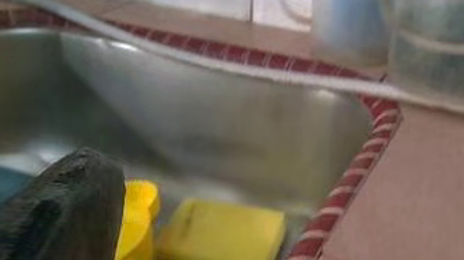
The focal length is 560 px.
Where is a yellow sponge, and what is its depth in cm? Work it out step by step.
Position in the image: (216, 239)
Opposite edges: (166, 227), (278, 252)
Size in the image = √((278 - 166)² + (252 - 227)²) = 115 px
True size ≈ 9.5 cm
Depth = focal length × true size / size in the image = 560 × 9.5 / 115 = 46.3 cm
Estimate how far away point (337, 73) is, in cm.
41.3
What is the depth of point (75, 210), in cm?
7.8
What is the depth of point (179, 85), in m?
0.47
